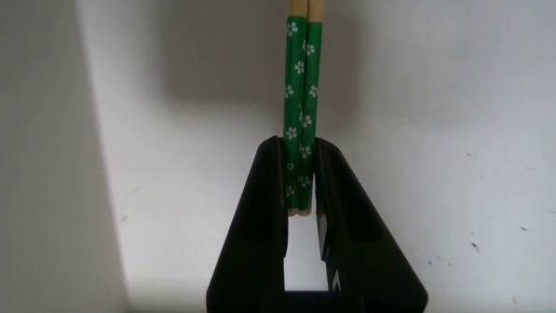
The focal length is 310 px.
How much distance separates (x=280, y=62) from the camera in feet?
0.484

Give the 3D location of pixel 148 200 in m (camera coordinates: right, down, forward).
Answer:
(-0.074, 0.025, 0.174)

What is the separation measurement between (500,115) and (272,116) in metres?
0.118

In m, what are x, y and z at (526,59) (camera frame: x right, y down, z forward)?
(0.121, -0.048, 0.149)

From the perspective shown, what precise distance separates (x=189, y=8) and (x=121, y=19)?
3.2 centimetres

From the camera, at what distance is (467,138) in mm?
160

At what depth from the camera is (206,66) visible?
14.9 cm

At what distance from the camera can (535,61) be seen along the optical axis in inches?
5.86

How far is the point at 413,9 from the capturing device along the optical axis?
14.3cm

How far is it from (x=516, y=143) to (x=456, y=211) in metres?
0.047

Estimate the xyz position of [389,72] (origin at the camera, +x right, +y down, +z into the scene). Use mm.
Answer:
(55, -42, 151)

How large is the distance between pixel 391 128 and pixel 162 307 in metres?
0.184

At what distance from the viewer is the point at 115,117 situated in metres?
0.156

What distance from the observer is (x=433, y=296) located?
19.1 cm

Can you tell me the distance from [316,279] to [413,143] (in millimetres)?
97

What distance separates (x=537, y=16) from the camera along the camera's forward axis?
143mm

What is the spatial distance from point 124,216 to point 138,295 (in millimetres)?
62

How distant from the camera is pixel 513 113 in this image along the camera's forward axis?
0.512 ft
